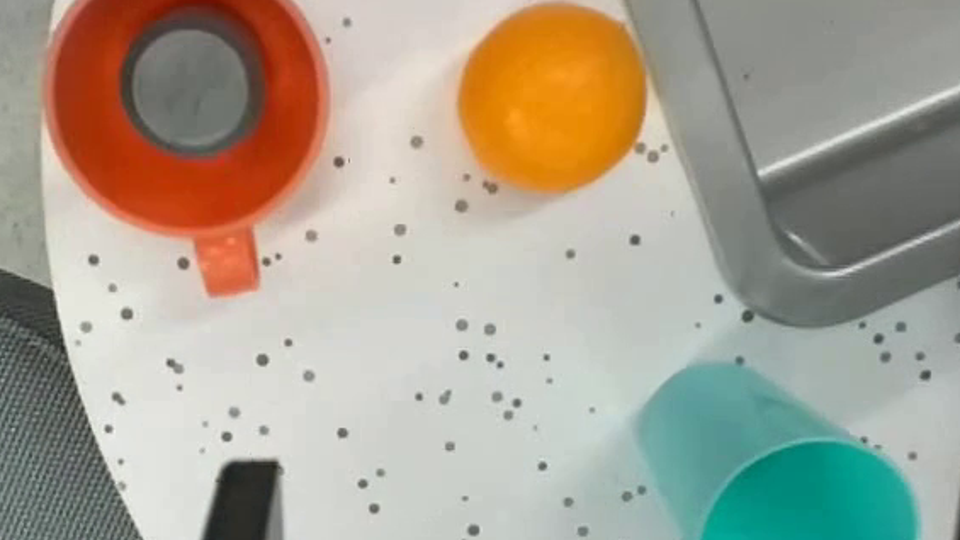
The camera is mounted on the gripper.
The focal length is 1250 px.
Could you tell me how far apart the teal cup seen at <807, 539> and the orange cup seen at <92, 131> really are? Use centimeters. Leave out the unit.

17.9

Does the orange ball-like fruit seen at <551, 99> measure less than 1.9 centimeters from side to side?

No.

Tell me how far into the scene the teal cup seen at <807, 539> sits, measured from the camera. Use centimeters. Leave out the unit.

27.7

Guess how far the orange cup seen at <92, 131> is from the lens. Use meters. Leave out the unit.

0.262

